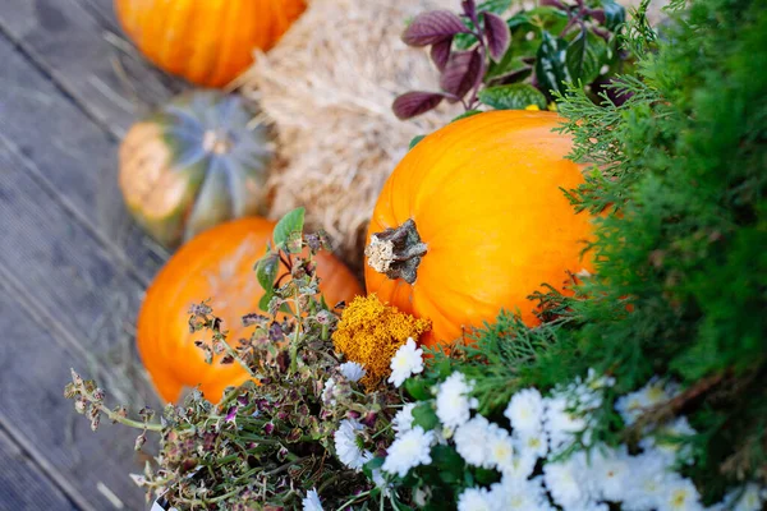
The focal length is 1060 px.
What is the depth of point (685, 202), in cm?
78.4
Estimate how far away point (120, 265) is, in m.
1.617
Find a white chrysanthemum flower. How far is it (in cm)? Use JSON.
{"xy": [455, 400], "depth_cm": 85.1}
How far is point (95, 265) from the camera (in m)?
1.611
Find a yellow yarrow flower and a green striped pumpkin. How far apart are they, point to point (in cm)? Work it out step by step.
Yellow yarrow flower: pixel (375, 335), depth ≈ 99.2 cm
Green striped pumpkin: pixel (194, 165), depth ≈ 152.1 cm
Gap across the image ≈ 33.2 cm
Depth gap = 152.1 - 99.2 = 52.9 cm
Distance = √(gap across the image² + depth gap²) = √(33.2² + 52.9²) = 62.5 cm
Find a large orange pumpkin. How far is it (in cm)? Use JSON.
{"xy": [478, 222], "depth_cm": 98.5}
